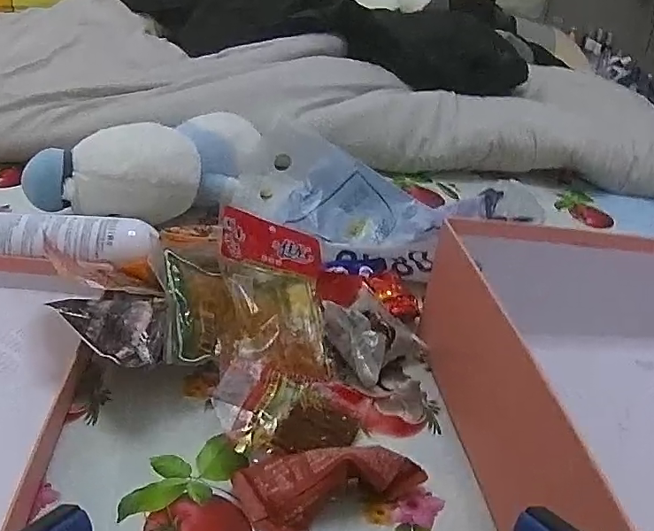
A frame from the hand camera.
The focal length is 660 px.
- measured depth of the spot at column 17, row 184 (cm): 73.7
- measured depth of the spot at column 595, row 427 (cm): 51.6
- measured depth of the spot at column 350, row 411 (cm): 47.7
- measured depth of the spot at column 227, row 102 (cm): 80.3
- measured depth of the spot at column 616, row 431 (cm): 51.7
- measured depth of the spot at column 542, row 294 (cm): 59.6
